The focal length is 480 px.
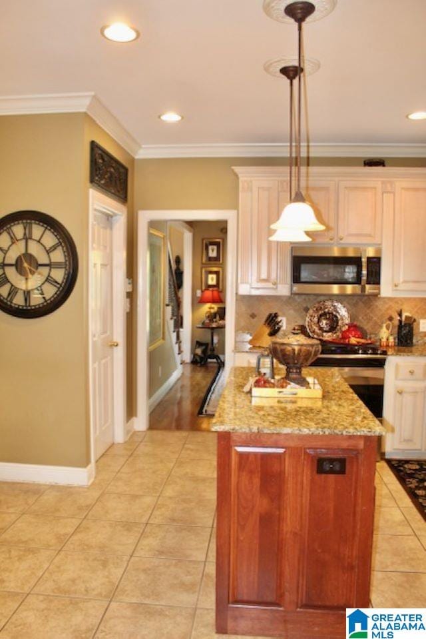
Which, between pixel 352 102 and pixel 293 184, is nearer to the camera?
pixel 352 102

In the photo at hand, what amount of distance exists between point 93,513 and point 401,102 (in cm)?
346

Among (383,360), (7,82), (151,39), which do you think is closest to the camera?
(151,39)

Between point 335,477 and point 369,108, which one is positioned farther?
point 369,108

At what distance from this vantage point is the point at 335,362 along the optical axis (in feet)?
13.4

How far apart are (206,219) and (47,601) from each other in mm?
3363

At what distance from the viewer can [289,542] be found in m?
1.99

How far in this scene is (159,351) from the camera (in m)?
6.13

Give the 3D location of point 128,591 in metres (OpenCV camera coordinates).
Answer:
(-0.41, 1.33, 2.37)

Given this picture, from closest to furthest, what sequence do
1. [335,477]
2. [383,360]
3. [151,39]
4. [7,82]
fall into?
[335,477]
[151,39]
[7,82]
[383,360]

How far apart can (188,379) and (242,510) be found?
5.25 meters

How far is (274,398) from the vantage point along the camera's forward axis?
2.31m

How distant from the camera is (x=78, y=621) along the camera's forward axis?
215 cm

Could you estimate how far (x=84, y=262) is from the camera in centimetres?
342

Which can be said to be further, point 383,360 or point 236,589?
point 383,360

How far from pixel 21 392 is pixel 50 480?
0.68m

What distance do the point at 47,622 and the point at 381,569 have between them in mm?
1683

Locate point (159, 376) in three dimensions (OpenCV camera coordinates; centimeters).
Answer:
(-67, 71, 605)

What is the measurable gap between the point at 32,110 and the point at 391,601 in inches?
144

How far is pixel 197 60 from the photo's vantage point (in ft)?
9.04

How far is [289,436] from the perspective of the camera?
6.43ft

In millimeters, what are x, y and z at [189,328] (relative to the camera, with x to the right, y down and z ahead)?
(-422, 166, 8633)

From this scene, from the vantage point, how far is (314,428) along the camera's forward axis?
1.91m
